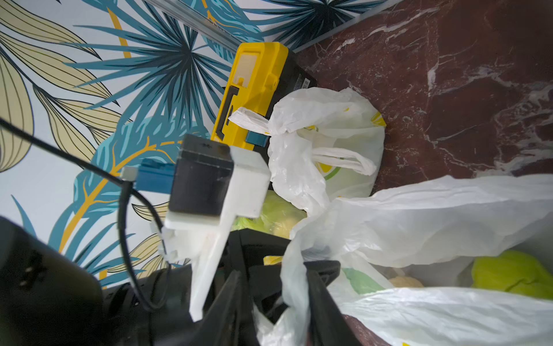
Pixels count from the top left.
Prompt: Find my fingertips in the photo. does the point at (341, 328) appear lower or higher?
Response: lower

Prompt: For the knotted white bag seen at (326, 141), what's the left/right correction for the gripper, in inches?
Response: 3.5 inches to the right

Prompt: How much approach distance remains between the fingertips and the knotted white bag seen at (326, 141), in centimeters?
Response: approx. 25.4 centimeters

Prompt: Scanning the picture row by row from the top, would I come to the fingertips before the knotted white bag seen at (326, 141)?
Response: no

